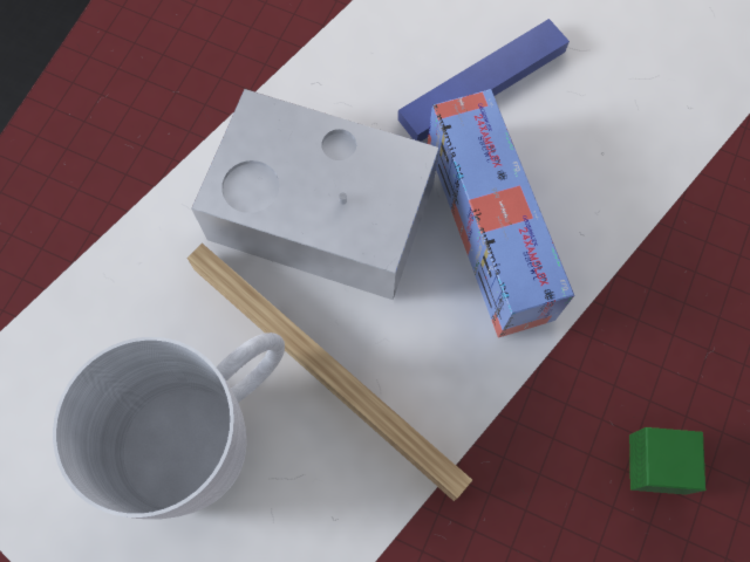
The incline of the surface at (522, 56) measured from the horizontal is 0°.
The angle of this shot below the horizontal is 71°.
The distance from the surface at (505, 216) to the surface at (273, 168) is 150 mm.
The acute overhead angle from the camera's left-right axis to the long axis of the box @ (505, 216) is 73°.
